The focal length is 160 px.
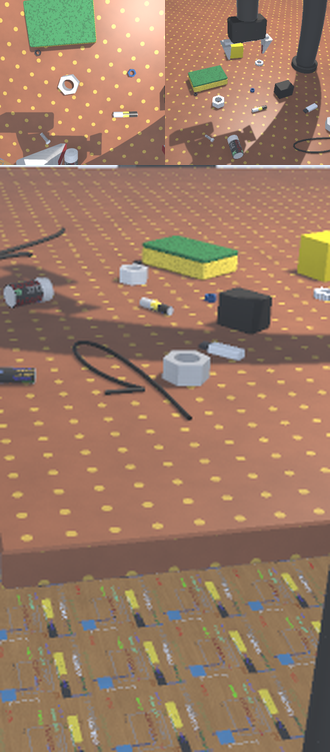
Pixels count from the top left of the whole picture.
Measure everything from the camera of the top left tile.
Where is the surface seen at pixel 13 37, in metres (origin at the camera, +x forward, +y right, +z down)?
(0.297, -0.120, -0.079)

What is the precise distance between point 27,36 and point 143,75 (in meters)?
0.217

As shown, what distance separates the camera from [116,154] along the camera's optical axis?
31.9cm

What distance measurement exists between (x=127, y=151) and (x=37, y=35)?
27.2cm

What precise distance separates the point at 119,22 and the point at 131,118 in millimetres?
177

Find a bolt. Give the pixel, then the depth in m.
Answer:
(45, 138), 0.322 m

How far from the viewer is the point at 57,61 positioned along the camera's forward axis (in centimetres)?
29.6

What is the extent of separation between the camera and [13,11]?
28.8 cm

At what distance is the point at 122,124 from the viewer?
305 mm

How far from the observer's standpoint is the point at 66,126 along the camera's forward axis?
0.319 m

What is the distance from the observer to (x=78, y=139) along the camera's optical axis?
32.1 centimetres

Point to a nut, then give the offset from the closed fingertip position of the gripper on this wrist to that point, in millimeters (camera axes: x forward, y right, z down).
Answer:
(132,75), offset (145, 63, -68)

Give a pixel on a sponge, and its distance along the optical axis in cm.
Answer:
[59,22], 25.5 cm

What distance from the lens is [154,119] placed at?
0.968 feet

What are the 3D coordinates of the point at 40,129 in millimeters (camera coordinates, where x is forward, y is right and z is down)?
(327, -82, 93)

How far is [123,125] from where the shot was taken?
305mm

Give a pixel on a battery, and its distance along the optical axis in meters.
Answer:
(125, 114), 0.290 meters
